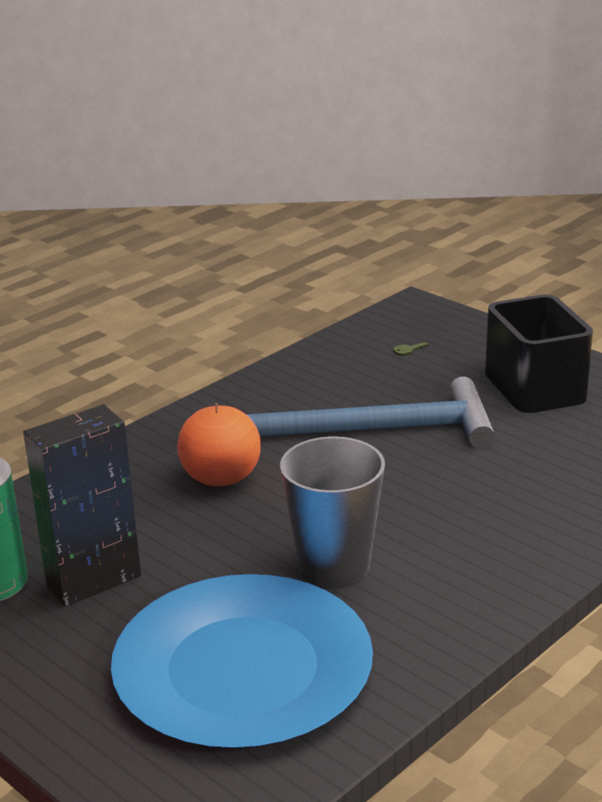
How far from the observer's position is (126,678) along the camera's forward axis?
1053 millimetres

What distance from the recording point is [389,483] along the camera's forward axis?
1.32 metres

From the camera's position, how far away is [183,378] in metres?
3.10

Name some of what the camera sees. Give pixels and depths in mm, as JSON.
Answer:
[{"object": "hammer", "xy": [387, 417], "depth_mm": 1397}, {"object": "cup", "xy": [333, 515], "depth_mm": 1119}]

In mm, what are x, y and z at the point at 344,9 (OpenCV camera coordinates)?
(127, -1143, 3809)

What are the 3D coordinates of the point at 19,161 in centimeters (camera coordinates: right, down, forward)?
(-86.7, -73.7, 402.6)

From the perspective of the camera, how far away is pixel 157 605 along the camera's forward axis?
1133 mm

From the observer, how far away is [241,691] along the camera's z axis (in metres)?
1.05

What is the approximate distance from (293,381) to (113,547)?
41.3 cm

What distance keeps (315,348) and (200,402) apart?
18.4 centimetres

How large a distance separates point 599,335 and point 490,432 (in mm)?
1959

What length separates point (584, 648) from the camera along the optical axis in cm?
221.6

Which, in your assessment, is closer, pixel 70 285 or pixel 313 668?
pixel 313 668

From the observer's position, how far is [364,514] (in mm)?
1131

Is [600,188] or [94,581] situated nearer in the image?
[94,581]

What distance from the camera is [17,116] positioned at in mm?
3956

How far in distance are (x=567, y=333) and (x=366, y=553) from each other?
17.37 inches

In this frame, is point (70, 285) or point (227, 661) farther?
point (70, 285)
